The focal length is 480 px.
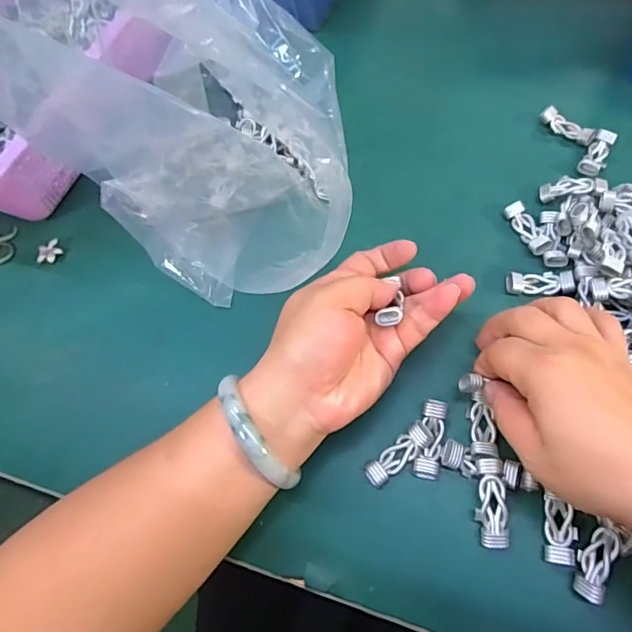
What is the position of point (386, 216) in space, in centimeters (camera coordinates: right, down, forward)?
(5.4, -7.5, 35.4)

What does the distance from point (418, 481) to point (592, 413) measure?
121 millimetres

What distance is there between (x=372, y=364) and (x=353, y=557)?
11.1cm

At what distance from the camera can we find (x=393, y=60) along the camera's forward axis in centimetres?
41.6

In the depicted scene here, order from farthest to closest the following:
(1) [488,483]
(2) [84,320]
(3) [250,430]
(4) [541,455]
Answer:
(2) [84,320], (1) [488,483], (3) [250,430], (4) [541,455]

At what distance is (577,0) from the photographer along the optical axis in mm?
416

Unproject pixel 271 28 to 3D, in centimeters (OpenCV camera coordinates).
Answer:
(-3.0, -19.9, 32.4)

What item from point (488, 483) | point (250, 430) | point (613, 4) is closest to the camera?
point (250, 430)

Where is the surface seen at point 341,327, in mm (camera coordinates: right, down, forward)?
(14, 5, 249)

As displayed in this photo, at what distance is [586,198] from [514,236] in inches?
2.23

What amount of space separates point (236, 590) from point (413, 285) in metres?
0.280

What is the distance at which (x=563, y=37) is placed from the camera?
15.84 inches

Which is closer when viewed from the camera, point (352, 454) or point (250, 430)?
point (250, 430)

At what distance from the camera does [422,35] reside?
0.429m

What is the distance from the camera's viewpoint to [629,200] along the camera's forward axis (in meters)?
0.305

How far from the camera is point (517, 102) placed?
1.253ft

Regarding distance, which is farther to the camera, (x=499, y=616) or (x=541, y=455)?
(x=499, y=616)

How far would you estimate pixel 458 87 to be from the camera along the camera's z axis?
0.398 meters

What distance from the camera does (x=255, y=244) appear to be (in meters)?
0.370

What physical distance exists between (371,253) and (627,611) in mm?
243

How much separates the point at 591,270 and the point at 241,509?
0.256 metres

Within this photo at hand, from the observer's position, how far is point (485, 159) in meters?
0.365

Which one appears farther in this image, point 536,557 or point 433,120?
point 433,120
